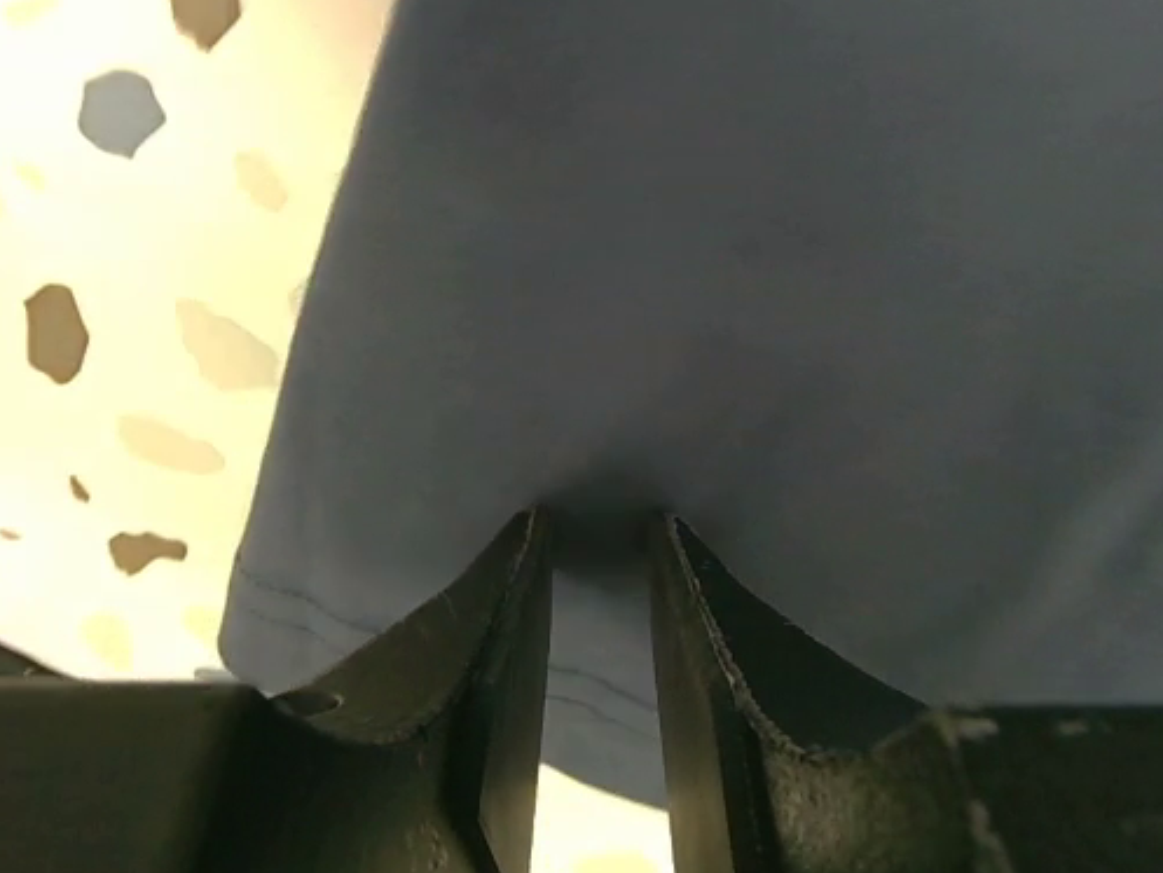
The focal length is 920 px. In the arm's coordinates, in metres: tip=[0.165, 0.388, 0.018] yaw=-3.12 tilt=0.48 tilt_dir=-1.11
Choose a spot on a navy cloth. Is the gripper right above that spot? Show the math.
Navy cloth: at (892, 200)
Where the gripper would land: (603, 519)
Error right in the image ≈ 0.039 m
Error up in the image ≈ 0.056 m
Image right, in the arm's axes = (cos(yaw), sin(yaw)) = (cos(-3.12), sin(-3.12)) = (-1.000, -0.022)
Image up, in the arm's axes = (-sin(yaw), cos(yaw)) = (0.022, -1.000)
Move = error right × image right + error up × image up = 0.039 × (-1.000, -0.022) + 0.056 × (0.022, -1.000) = (-0.038, -0.057) m
Target = tip + move = (0.165, 0.388) + (-0.038, -0.057) = (0.127, 0.331) m
Length of the move = √((-0.038)² + (-0.057)²) = 0.069 m
Lined up (within 0.02 m)? 0.069 ≥ 0.02, so no
